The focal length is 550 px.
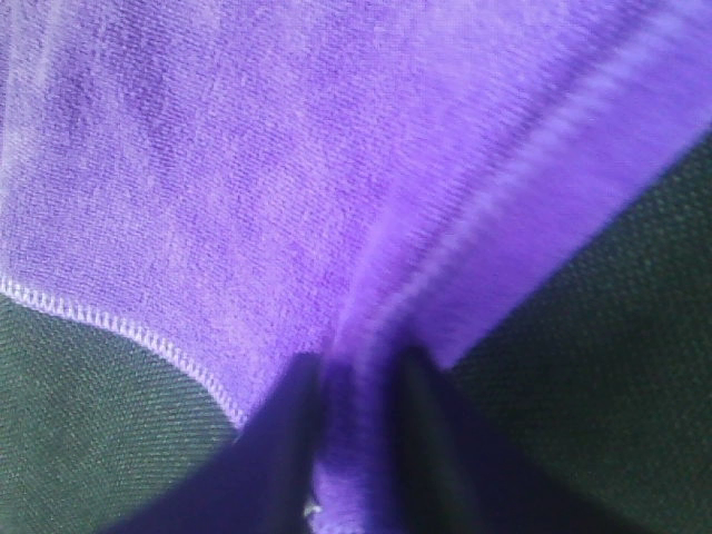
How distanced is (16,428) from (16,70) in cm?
11.8

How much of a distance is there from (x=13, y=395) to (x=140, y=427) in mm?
53

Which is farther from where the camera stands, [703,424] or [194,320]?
[194,320]

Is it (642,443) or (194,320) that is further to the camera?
(194,320)

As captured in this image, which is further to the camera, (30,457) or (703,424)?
(30,457)

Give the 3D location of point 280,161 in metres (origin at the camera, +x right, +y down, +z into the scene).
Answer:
(-0.018, -0.021, 0.135)

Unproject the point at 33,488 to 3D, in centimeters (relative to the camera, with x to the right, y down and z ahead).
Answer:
(-11.2, 8.3, 19.4)

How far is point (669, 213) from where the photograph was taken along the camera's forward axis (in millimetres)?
106

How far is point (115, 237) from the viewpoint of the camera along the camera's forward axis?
0.523ft

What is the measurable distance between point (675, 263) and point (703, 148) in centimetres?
2.2

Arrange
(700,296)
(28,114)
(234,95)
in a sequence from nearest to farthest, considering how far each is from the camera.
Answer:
(700,296) < (234,95) < (28,114)

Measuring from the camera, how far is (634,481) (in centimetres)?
11.7

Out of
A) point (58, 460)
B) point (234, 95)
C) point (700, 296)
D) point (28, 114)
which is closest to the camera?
point (700, 296)

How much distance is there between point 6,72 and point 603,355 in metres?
0.171

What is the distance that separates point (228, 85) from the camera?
13.8cm

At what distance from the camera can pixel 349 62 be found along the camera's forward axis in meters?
0.125

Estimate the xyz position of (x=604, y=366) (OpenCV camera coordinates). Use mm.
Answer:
(50, 24, 114)

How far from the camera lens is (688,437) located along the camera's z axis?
0.365ft

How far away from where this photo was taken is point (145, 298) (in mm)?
158

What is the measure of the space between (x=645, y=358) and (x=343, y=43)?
91mm

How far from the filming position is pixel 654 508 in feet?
0.383

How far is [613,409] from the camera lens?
11.5 centimetres

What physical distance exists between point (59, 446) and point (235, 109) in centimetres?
12.8
